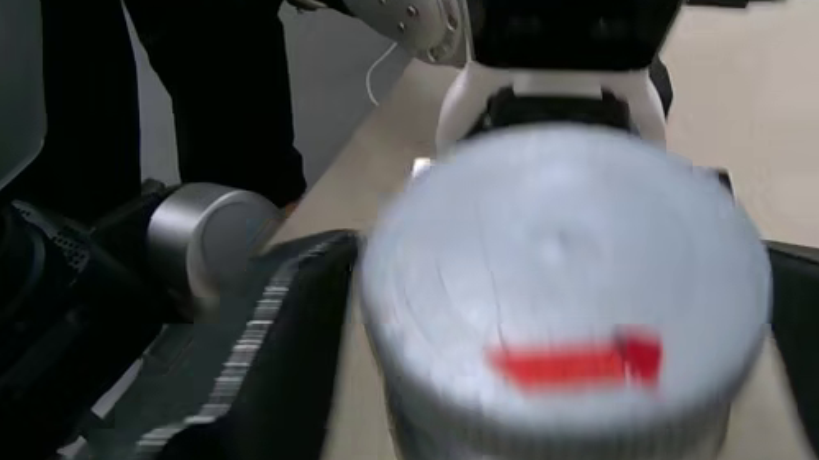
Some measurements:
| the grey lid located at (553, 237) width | 4.9 cm |
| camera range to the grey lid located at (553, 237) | 7.8 cm |
